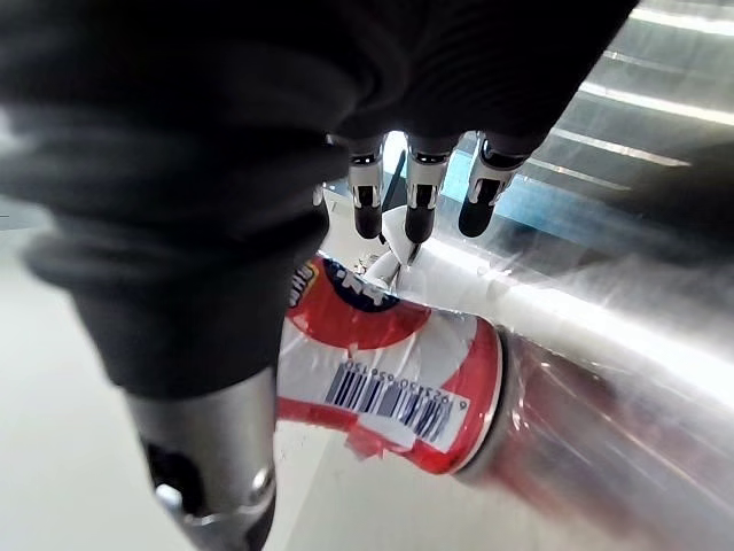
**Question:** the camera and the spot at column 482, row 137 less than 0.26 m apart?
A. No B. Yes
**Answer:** B. Yes

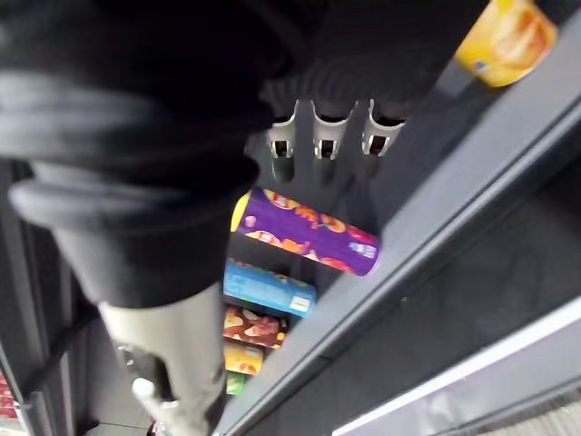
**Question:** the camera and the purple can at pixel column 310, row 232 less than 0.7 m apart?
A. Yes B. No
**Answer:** A. Yes

